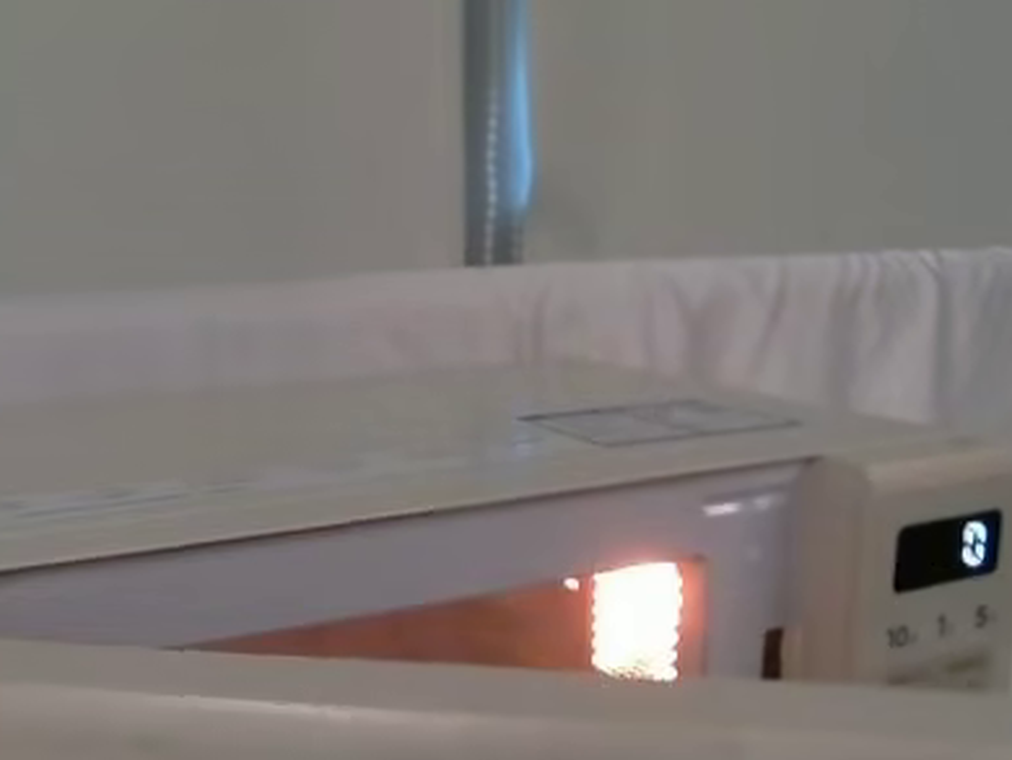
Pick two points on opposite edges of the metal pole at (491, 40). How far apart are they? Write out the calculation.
Actual span ≈ 6.0 cm
Edge pixels: (463, 41), (528, 40)
Span in pixels = √((528 - 463)² + (41 - 40)²) = 65 px
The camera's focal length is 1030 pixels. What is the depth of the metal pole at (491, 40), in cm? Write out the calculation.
Depth = focal length · actual span / span in pixels = 1030 · 6.0 / 65 = 95.1 cm
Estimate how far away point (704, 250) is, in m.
1.01
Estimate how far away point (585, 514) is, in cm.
32.0
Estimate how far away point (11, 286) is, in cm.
80.3
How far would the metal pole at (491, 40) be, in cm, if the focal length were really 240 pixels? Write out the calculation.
Depth = focal length · actual span / span in pixels = 240 · 6.0 / 65 = 22.2 cm
